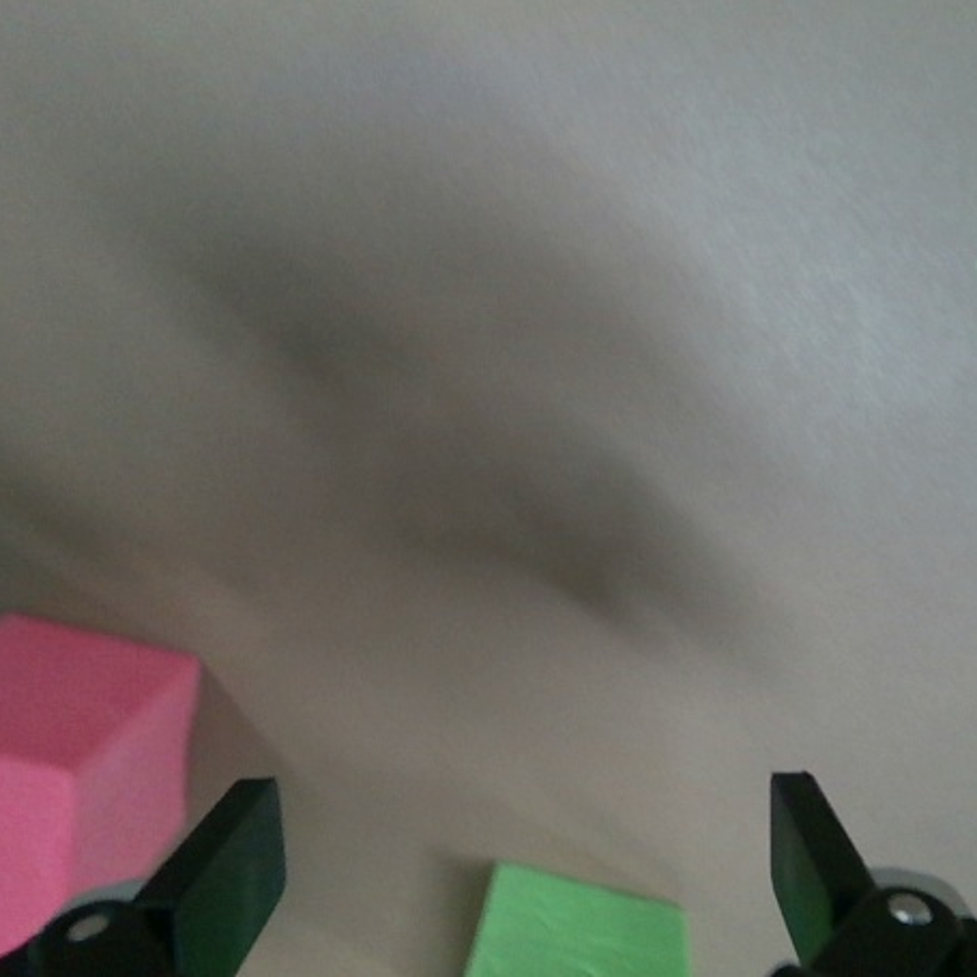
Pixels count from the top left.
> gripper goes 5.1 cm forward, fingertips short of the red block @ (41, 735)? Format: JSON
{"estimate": false}
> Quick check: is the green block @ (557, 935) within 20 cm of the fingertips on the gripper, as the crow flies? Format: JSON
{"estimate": true}
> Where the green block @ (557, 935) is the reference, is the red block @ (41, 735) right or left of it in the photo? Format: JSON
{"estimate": "left"}
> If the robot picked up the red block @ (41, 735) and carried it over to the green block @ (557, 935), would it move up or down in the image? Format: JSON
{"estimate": "down"}
